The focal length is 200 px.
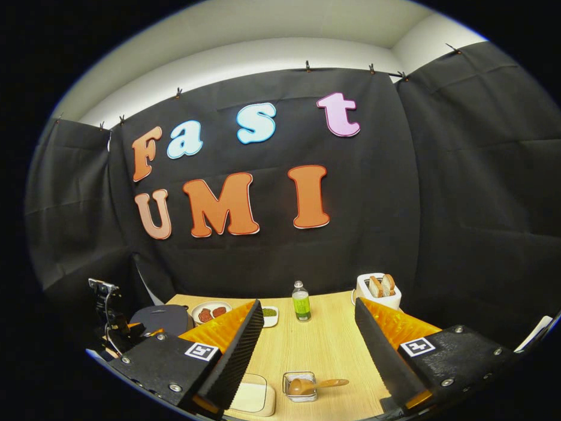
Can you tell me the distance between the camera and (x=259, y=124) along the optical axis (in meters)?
0.84

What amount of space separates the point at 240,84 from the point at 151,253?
1.34 meters

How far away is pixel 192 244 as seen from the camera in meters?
0.94

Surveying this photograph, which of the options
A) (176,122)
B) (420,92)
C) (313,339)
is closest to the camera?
(313,339)

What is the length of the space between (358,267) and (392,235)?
9.87 inches

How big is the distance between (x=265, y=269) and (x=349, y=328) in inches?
20.43

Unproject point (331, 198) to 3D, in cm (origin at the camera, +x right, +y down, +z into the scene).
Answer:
(23.0, -6.1, 84.3)

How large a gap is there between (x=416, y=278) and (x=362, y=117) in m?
1.01

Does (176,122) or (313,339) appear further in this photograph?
(176,122)

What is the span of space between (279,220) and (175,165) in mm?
657

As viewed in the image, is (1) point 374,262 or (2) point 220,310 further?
(1) point 374,262

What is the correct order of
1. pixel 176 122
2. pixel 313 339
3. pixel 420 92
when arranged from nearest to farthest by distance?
pixel 313 339, pixel 420 92, pixel 176 122

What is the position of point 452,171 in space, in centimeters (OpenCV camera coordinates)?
(71.8, -20.0, 54.1)

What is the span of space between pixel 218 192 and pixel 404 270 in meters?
1.06

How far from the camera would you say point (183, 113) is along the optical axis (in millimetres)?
867

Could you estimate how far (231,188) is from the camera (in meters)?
0.88

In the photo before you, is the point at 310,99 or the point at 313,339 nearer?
the point at 313,339

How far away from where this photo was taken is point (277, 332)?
582 mm

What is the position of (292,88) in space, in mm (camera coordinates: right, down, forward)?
(35, -723, 802)

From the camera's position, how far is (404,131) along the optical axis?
28.85 inches

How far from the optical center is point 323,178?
83.7cm

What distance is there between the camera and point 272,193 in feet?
2.85

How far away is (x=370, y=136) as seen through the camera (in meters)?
0.79
